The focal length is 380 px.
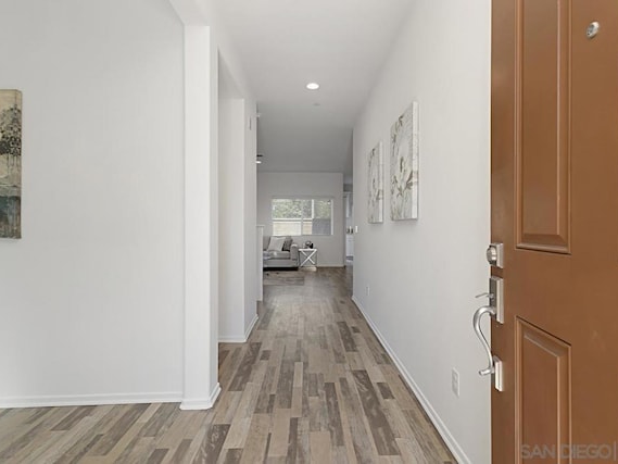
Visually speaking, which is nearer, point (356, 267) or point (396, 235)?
point (396, 235)

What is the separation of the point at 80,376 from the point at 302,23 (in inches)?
117

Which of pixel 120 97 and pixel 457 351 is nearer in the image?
pixel 457 351

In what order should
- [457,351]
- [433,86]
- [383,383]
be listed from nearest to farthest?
[457,351]
[433,86]
[383,383]

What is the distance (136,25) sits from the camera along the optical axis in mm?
2471

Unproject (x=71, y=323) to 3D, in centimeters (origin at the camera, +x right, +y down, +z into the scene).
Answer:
(-154, 59, 246)

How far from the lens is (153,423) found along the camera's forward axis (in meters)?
2.20

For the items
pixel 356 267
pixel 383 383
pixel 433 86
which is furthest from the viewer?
pixel 356 267

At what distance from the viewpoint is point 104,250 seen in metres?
2.47

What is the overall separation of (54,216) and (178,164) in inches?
33.8

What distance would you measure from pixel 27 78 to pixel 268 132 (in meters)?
4.38

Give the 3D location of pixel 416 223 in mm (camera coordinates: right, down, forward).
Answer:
(728, -59, 2546)

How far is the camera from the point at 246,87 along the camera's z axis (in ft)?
13.1

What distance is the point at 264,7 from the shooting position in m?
2.72

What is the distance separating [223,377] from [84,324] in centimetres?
103

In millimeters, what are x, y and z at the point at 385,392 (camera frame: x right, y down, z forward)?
(516, 1091, 2555)

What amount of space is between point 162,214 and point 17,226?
90cm

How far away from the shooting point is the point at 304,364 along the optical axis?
3110 mm

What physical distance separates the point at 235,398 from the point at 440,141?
2.06 m

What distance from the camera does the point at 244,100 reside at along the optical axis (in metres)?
3.89

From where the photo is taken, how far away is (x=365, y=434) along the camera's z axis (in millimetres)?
2039

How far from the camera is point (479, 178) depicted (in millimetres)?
1615

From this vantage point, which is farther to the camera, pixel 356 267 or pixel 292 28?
pixel 356 267
